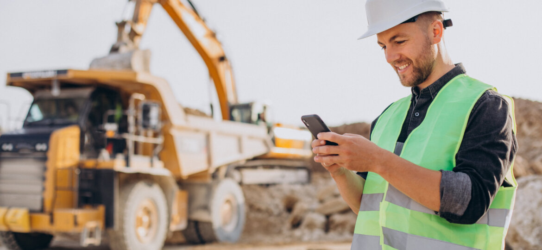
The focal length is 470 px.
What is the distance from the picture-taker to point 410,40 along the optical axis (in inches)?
66.7

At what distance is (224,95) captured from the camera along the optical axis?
36.2ft

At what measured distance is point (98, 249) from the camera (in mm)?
8531

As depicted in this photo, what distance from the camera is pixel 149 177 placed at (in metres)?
7.51

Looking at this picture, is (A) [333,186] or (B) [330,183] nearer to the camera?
(A) [333,186]

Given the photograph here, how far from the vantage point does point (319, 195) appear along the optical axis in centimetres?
1144

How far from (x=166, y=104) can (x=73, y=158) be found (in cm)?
158

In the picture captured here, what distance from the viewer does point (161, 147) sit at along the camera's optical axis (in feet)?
24.2

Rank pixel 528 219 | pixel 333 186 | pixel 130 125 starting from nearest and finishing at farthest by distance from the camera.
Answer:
pixel 528 219
pixel 130 125
pixel 333 186

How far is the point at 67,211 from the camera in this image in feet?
20.3

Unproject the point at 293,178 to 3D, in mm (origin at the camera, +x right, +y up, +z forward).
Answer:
(651, -1505, 13336)

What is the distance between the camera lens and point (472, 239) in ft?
5.02

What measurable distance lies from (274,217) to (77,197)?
21.3ft

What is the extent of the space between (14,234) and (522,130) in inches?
699

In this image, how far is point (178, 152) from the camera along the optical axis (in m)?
7.61

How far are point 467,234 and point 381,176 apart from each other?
329 mm

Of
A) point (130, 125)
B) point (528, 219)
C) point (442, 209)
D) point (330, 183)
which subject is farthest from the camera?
point (330, 183)

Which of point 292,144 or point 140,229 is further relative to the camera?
point 292,144

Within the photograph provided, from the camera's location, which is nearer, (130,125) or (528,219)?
(528,219)

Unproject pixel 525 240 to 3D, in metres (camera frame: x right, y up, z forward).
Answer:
(2.79, -1.27, 5.14)

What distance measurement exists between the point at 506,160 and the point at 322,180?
50.7 ft

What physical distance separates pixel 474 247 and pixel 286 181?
11507mm

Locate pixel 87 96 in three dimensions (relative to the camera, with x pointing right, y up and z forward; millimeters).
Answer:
(-2743, 432, 7020)
